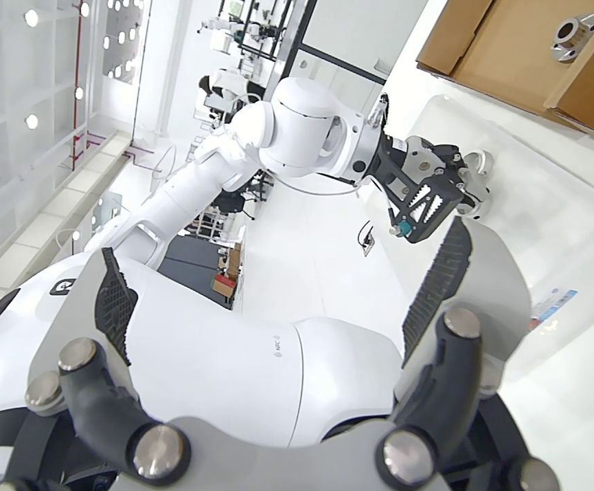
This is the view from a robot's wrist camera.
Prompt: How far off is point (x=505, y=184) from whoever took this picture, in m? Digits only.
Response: 0.412

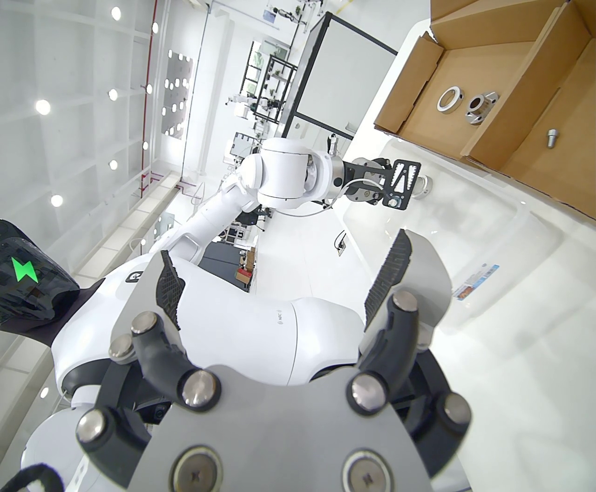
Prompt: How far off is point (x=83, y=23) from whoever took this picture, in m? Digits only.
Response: 3.724

